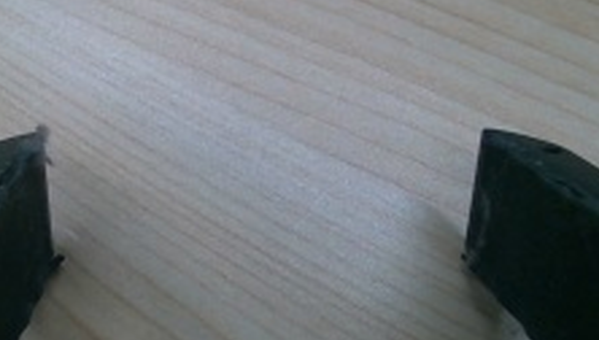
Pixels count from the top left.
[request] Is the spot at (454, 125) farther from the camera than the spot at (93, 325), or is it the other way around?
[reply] the spot at (454, 125)
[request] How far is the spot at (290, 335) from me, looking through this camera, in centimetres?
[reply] 11.3 centimeters
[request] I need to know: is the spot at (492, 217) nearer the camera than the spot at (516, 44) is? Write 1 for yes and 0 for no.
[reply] 1
